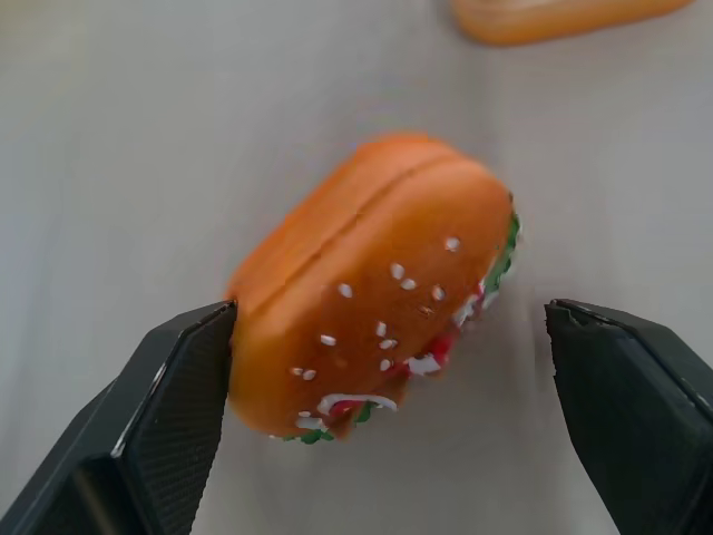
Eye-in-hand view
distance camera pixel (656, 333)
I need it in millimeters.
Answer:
70
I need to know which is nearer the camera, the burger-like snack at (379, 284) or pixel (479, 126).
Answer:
burger-like snack at (379, 284)
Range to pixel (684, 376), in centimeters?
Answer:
6.2
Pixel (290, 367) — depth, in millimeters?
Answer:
83
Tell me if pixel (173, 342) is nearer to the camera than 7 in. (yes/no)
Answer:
Yes.
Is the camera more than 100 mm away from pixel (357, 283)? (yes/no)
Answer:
No.
